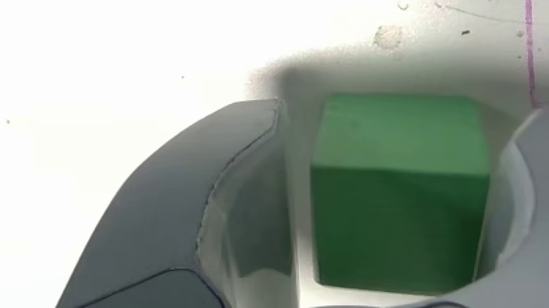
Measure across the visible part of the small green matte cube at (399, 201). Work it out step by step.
Actual size ≈ 5.4 cm
Edges: (397, 292), (402, 95)
Apparent size = √((402 − 397)² + (292 − 95)²) = 197 px
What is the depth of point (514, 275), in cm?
6.3
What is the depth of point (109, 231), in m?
0.083
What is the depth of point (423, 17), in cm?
13.6
